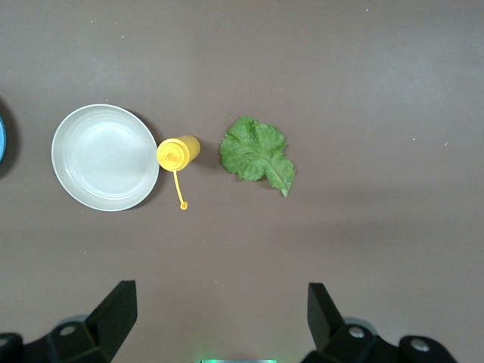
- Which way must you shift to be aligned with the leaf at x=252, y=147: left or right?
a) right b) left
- a
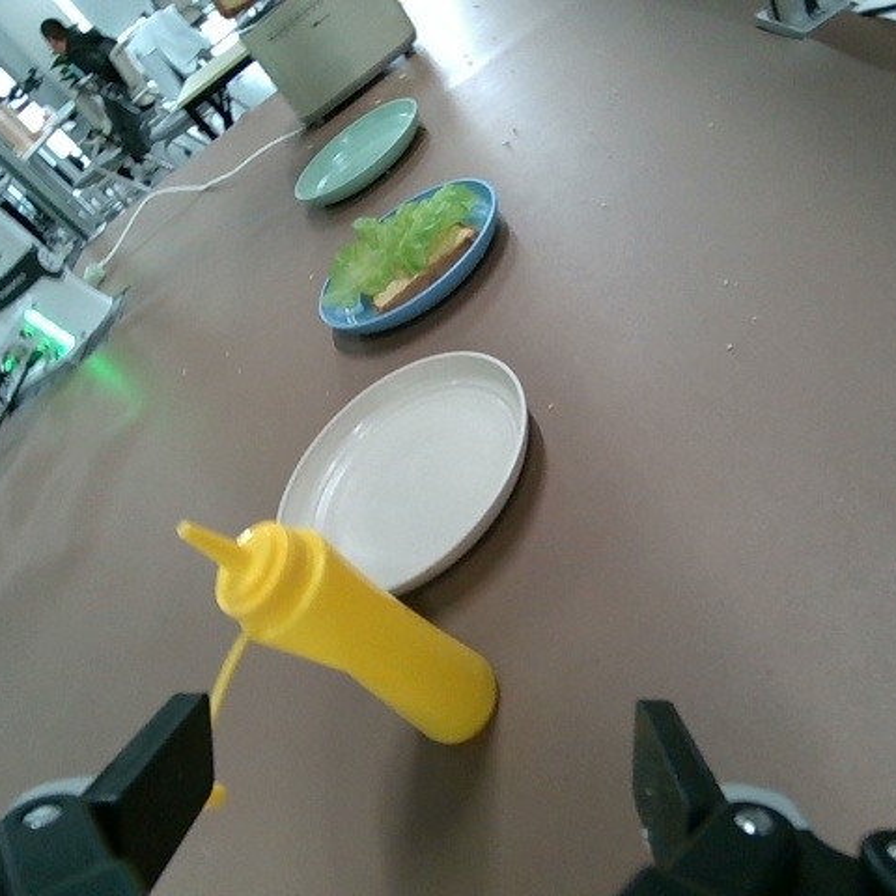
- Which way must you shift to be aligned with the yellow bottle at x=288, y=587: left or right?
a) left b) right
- a
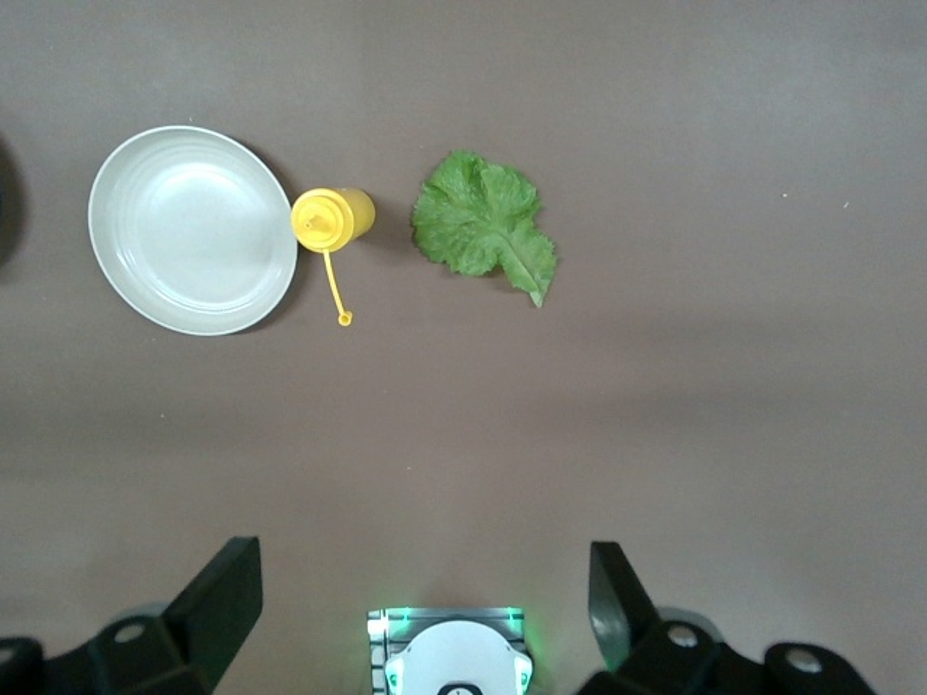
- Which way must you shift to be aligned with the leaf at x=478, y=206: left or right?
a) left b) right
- b
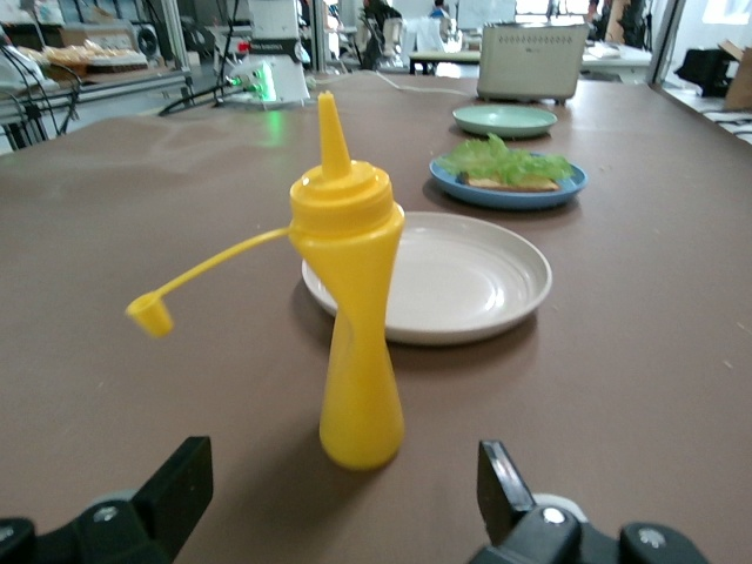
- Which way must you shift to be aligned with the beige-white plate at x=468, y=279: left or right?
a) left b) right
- b
